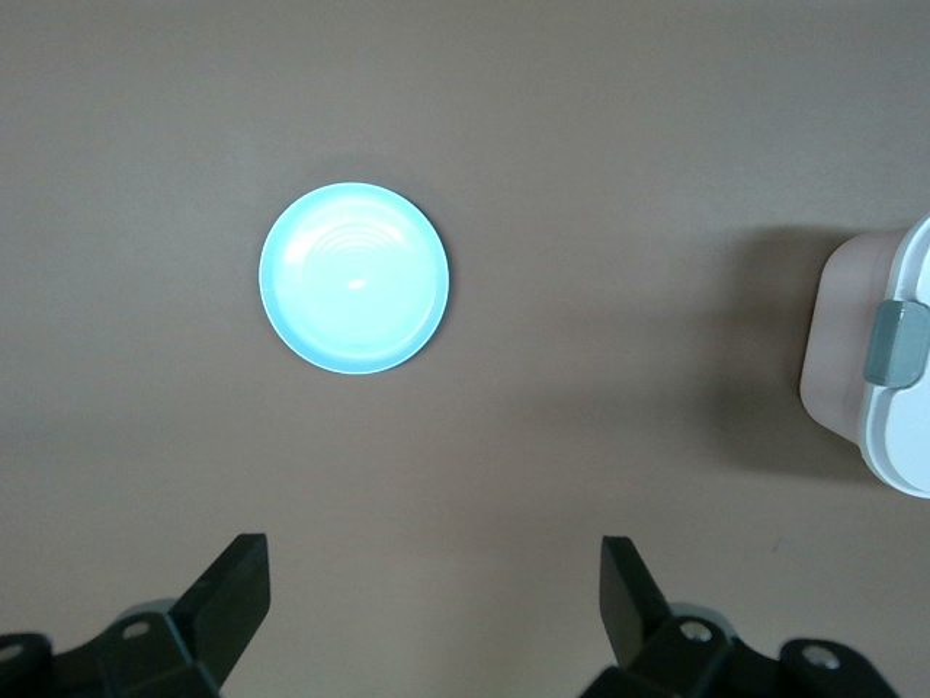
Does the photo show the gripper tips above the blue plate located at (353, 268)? No.
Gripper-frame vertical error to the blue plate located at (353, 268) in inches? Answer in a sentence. Measured in the wrist cam image, the blue plate's vertical distance from the end effector's aim line is 4 inches up.
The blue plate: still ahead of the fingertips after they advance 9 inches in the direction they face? Yes.
